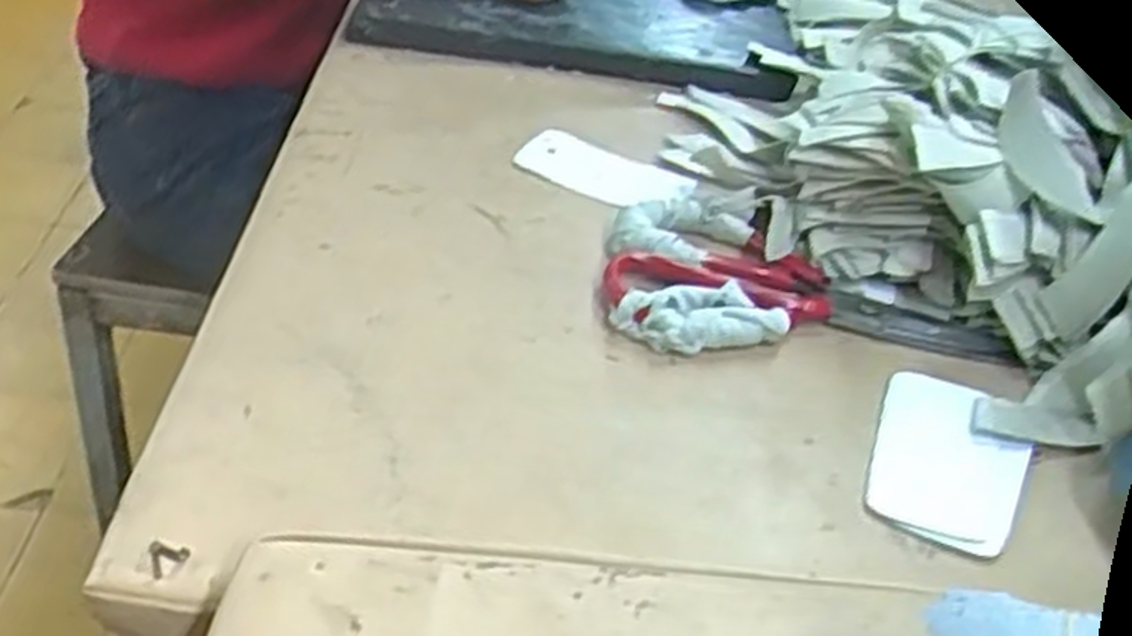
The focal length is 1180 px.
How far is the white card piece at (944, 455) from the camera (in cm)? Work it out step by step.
Endpoints: (968, 386), (924, 538)
True size ≈ 7.1 cm
Apparent size = √((968 - 924)² + (538 - 386)²) = 158 px
Depth = focal length · true size / apparent size = 1180 · 7.1 / 158 = 53.0 cm
